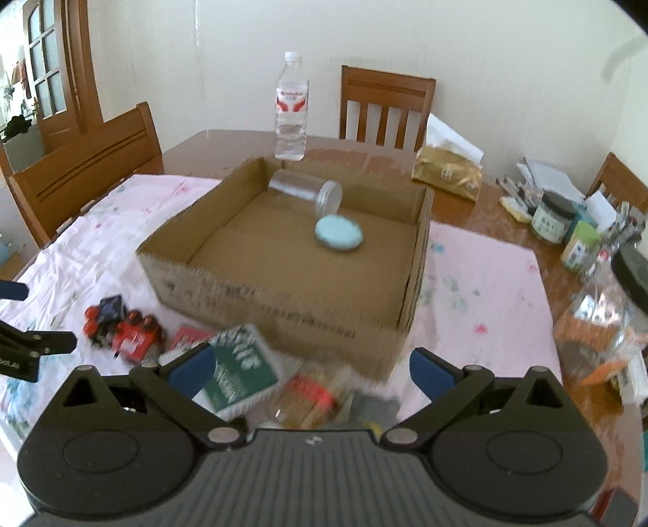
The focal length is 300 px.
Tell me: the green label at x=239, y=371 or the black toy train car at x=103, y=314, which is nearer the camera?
The green label, by the look of it.
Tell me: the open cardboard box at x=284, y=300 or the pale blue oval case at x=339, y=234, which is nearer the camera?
The open cardboard box, by the look of it.
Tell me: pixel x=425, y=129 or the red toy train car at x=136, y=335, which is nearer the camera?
The red toy train car at x=136, y=335, by the look of it.
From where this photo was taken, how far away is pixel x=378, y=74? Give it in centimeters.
Its depth is about 98.5 centimeters.
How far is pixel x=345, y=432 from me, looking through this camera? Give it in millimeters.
It's about 58 millimeters away.
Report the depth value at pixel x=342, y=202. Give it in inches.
That's 16.5 inches.
